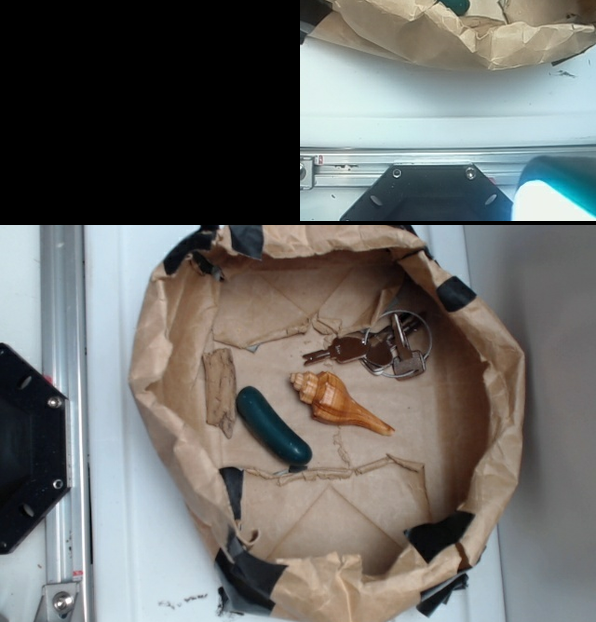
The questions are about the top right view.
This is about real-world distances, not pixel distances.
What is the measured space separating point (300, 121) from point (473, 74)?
156 millimetres

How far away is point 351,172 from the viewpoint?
27.6cm

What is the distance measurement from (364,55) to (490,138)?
0.131m

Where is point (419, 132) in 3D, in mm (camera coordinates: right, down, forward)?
(-23, 19, 284)

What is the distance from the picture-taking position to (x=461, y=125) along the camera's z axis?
290 millimetres

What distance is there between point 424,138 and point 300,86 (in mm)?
117

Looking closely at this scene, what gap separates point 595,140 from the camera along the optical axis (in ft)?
1.023

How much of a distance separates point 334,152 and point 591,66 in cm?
24.0

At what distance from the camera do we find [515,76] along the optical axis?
11.66 inches

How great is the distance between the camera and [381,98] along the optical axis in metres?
0.277

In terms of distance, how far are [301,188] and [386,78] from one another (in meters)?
0.120

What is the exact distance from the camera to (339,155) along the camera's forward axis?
0.274m

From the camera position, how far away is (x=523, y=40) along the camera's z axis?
19.6cm

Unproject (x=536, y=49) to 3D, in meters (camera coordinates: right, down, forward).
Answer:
(0.053, -0.036, 0.200)

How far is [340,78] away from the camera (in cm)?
26.9

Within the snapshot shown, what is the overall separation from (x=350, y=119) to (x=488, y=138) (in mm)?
121

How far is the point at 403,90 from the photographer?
0.918ft

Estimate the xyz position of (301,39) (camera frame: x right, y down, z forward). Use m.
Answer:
(-0.126, -0.061, 0.261)
